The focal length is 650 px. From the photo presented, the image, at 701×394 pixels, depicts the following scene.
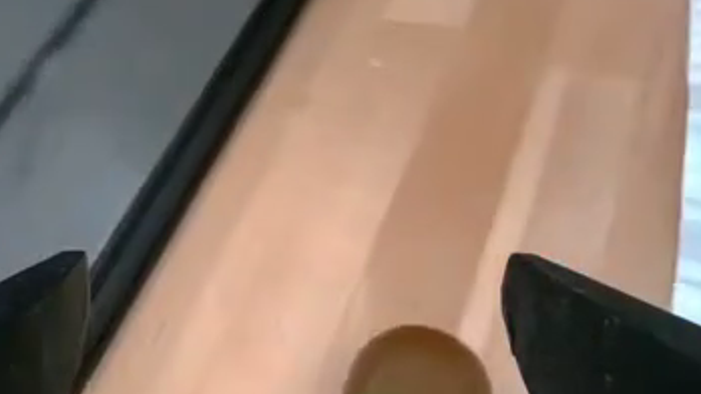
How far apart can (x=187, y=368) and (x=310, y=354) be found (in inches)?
2.15

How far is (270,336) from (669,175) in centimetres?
18.6

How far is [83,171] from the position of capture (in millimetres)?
1400

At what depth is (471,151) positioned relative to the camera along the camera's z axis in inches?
12.90

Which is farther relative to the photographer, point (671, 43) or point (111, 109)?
point (111, 109)

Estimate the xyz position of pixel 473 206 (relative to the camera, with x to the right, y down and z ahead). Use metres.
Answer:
(0.054, 0.004, 0.311)

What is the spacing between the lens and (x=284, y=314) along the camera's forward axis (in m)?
0.291

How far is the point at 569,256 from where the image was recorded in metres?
0.290

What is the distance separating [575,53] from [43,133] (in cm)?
142.8

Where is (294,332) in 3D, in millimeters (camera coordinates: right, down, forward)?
(-26, 59, 286)

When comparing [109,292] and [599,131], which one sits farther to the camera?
[599,131]

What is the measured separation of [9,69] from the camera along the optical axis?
5.419 feet

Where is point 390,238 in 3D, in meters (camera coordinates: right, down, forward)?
(0.017, 0.019, 0.306)

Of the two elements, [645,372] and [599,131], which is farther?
[599,131]

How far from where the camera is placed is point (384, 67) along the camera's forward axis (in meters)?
0.368

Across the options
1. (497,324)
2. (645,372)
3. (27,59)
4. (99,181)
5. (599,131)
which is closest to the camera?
(645,372)

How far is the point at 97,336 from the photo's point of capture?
0.284m

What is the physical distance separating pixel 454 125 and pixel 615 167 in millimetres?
74

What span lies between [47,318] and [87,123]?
1.530 metres

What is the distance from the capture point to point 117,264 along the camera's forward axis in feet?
0.967

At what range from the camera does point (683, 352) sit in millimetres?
76

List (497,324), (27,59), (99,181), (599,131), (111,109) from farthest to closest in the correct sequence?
(27,59) → (111,109) → (99,181) → (599,131) → (497,324)

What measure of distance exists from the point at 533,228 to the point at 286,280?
0.111 metres
